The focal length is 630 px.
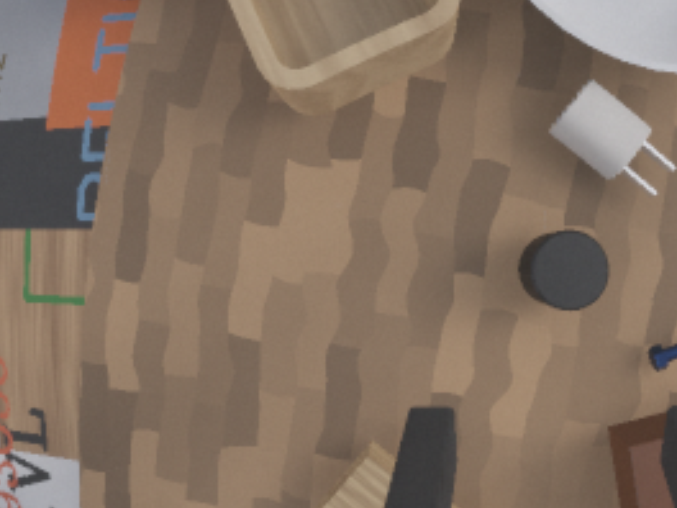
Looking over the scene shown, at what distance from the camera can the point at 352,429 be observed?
0.239 meters

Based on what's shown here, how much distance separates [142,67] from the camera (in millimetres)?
252

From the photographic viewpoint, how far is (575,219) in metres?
0.228

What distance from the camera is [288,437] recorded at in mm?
242

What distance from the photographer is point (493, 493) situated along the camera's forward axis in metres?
0.231

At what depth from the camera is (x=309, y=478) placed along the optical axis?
0.241 metres

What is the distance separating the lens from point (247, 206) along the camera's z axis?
0.245m
